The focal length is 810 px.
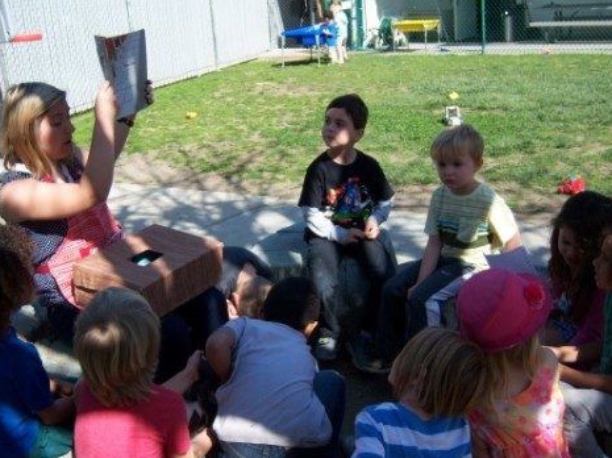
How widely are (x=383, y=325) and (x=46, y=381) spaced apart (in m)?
1.76

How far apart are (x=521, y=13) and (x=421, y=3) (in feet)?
9.96

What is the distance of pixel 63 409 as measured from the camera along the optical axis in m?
2.67

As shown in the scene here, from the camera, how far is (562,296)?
133 inches

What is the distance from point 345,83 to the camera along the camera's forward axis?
13473 millimetres

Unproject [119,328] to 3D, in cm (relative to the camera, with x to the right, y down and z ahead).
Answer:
(-53, 28, 227)

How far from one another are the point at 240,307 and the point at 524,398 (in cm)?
153

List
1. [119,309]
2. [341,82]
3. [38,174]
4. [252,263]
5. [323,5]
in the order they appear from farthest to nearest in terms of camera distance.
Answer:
1. [323,5]
2. [341,82]
3. [252,263]
4. [38,174]
5. [119,309]

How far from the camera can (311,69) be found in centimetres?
1569

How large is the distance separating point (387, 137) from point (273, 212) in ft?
9.36

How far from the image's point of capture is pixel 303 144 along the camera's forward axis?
8.78 meters

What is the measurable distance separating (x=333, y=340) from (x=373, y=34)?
1680 centimetres

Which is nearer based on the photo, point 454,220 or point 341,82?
point 454,220

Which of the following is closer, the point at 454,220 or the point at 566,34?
the point at 454,220

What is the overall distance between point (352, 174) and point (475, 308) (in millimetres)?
1993

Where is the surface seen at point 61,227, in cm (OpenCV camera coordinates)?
(-102, -1, 334)

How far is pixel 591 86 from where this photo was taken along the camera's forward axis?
445 inches

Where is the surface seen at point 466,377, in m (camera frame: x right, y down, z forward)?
(0.41, 0.38, 2.10)

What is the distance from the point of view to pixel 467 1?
20.4m

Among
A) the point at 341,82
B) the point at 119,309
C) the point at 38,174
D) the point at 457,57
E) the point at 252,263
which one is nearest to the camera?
the point at 119,309

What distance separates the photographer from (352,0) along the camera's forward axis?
64.8ft

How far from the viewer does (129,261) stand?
3.37 metres

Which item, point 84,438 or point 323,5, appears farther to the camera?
point 323,5
